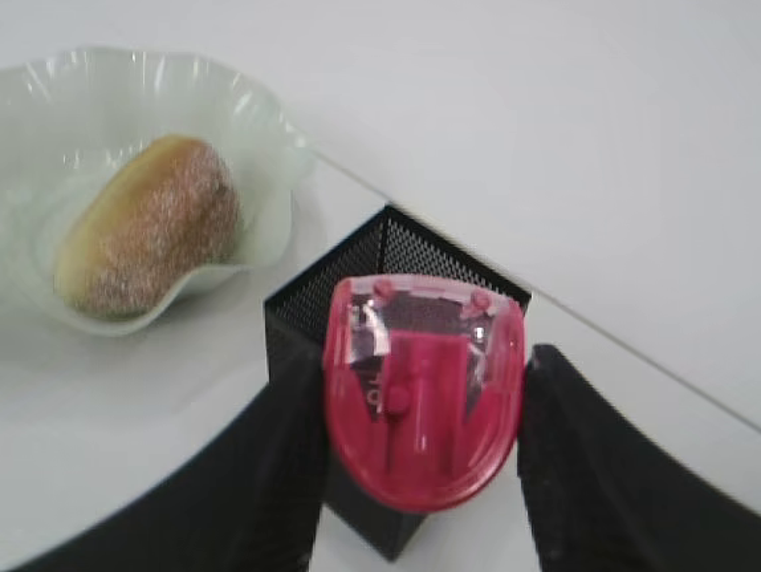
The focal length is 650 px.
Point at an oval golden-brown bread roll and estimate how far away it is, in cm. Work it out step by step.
Position in the image: (150, 223)
Edge pixels: (67, 303), (226, 170)
Apparent size = √((226 - 67)² + (303 - 170)²) = 207 px
Real size ≈ 10.4 cm
Distance = focal length · real size / apparent size = 650 · 10.4 / 207 = 32.7 cm
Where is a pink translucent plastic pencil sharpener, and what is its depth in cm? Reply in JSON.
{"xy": [420, 400], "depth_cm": 11.1}
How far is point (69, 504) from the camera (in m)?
0.280
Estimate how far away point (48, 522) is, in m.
0.274
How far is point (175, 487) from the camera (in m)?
0.075
